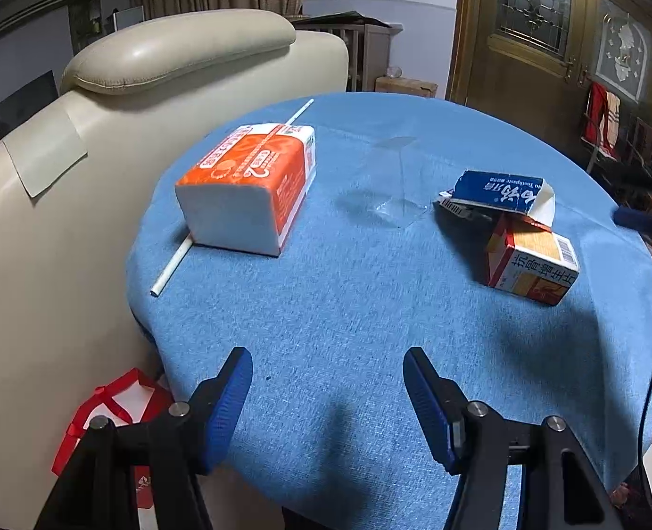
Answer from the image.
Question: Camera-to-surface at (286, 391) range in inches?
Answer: 6.6

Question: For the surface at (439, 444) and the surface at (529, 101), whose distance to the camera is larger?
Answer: surface at (529, 101)

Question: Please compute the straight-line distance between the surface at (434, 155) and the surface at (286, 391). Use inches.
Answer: 15.1

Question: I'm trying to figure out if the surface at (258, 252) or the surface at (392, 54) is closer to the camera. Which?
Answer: surface at (258, 252)

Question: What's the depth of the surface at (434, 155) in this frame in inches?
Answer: 15.5

